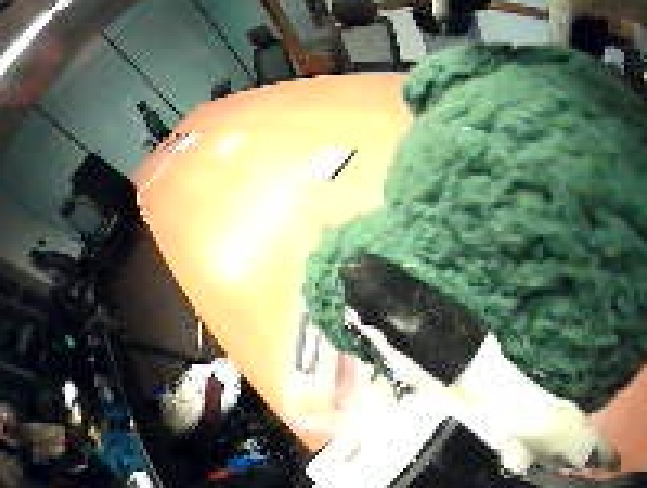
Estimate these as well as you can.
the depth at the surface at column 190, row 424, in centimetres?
approx. 89.4 centimetres
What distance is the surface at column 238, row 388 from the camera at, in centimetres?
approx. 99.5 centimetres
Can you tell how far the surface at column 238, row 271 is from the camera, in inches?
approx. 29.8 inches
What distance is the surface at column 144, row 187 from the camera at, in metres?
approx. 1.727 metres
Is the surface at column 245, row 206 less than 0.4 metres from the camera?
no
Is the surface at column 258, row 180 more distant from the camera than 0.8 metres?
yes
